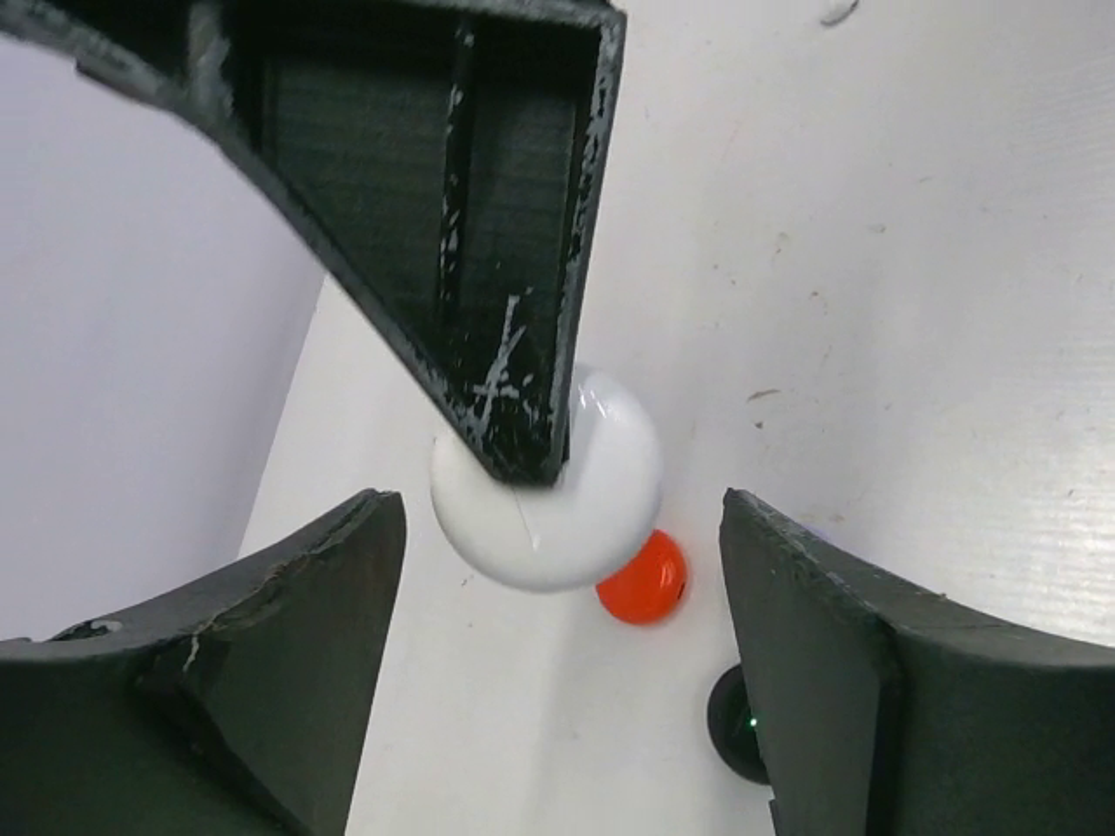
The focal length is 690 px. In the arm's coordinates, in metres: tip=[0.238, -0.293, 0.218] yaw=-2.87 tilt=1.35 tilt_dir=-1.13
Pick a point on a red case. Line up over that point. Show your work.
Red case: at (641, 579)
Where the gripper would land: (558, 507)
Gap right in the image ≈ -0.087 m, ignoring height (the point only appears right of the landing spot because of the viewpoint)
Gap up in the image ≈ 0.023 m, ignoring height (the point only appears below the landing spot because of the viewpoint)
Image right, in the arm's axes = (cos(yaw), sin(yaw)) = (cos(-2.87), sin(-2.87)) = (-0.963, -0.268)
Image up, in the arm's axes = (-sin(yaw), cos(yaw)) = (0.268, -0.963)
Move = gap right * image right + gap up * image up = -0.087 * (-0.963, -0.268) + 0.023 * (0.268, -0.963) = (0.090, 0.001) m
New position = tip + move = (0.238, -0.293) + (0.090, 0.001) = (0.328, -0.292) m
Length of the move = sqrt(0.090^2 + 0.001^2) = 0.090 m
Lined up before the move (within 0.02 m)? 0.090 >= 0.02, so no
